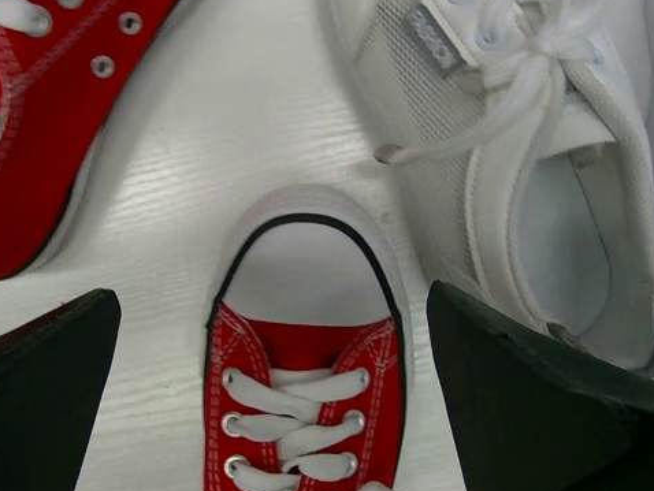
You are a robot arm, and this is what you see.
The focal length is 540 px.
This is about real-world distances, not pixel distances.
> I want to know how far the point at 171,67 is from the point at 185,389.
Close to 0.147 m.
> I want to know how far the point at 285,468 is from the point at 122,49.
Close to 0.169 m.
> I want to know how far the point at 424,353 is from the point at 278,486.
Close to 0.093 m.
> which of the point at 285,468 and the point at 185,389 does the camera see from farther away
It would be the point at 185,389.
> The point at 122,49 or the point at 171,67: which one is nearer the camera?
Pretty sure it's the point at 122,49.
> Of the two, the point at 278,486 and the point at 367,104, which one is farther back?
Probably the point at 367,104.
